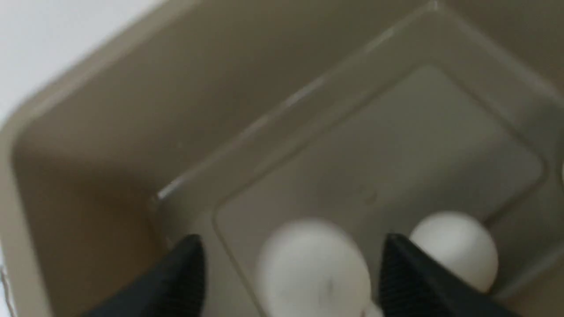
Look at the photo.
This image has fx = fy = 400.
measured depth of the point at (395, 221): 8.7 inches
true distance the point at (231, 108) to the point at (255, 88): 0.8 inches
which nearer the point at (231, 108) vs the point at (524, 234): The point at (524, 234)
the point at (321, 132) distance from lens: 10.0 inches
proximity winner the point at (309, 156) vs the point at (98, 291): The point at (98, 291)
line length the point at (98, 291) to the point at (395, 221): 6.0 inches
